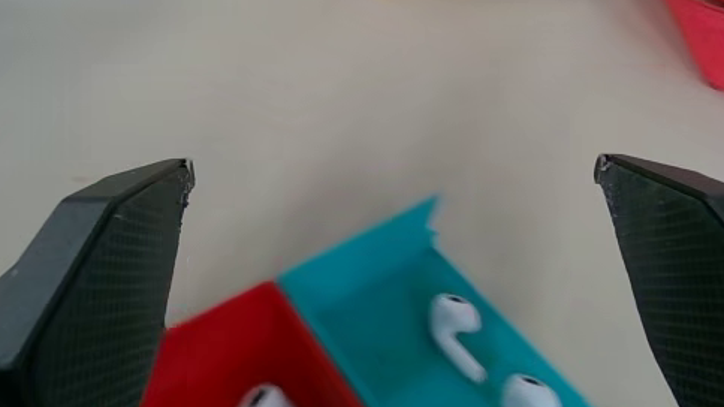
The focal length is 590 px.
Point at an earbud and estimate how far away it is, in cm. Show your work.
Position in the image: (453, 316)
Opposite edges: (452, 296), (459, 370)
Apparent size = √((459 - 452)² + (370 - 296)²) = 74 px
Physical size ≈ 2.5 cm
Depth = focal length · physical size / apparent size = 590 · 2.5 / 74 = 19.9 cm
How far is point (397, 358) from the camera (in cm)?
20.5
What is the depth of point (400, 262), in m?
0.23
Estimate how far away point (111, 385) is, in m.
0.07
